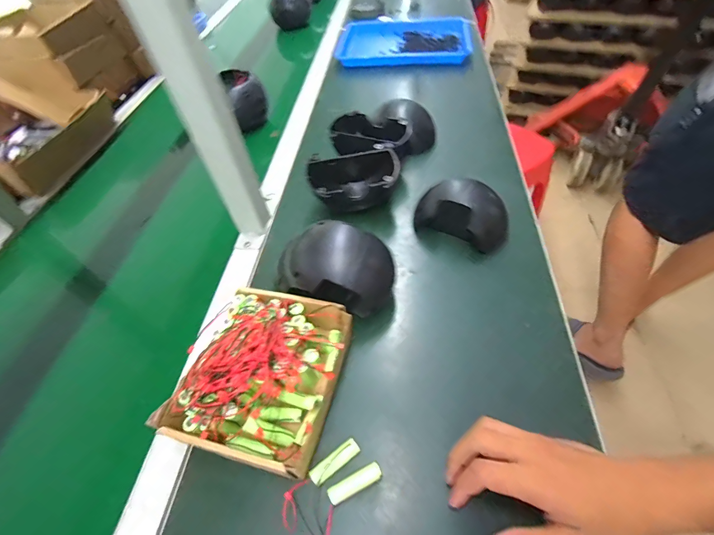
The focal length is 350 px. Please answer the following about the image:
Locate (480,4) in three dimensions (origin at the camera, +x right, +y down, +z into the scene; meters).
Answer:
(0.700, -1.497, 1.986)

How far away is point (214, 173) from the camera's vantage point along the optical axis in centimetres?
44.5

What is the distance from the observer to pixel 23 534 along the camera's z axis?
1.322 ft

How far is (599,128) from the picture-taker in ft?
4.917

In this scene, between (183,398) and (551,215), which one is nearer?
(183,398)

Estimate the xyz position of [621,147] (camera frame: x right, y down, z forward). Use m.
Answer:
(1.031, -0.468, 1.367)

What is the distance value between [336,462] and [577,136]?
5.811 feet

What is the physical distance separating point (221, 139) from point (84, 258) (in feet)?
1.706

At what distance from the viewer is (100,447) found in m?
0.569

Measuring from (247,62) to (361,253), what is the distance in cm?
103.6

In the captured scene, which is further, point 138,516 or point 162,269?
point 162,269

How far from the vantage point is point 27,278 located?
0.635 metres

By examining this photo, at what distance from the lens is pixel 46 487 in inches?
18.34

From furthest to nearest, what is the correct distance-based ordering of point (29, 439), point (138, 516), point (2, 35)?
point (2, 35), point (29, 439), point (138, 516)

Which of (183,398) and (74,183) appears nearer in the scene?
(183,398)

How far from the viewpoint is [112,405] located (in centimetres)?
62.9

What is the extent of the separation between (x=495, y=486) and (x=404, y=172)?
0.469m

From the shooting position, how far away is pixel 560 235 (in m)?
1.509

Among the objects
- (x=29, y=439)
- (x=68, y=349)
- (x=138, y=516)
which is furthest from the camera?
(x=68, y=349)

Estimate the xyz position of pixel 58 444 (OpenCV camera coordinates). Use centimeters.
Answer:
(-44.6, 26.4, 52.2)

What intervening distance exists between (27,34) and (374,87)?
0.724 m

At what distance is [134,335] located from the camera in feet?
2.418

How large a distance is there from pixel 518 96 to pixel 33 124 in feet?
6.465
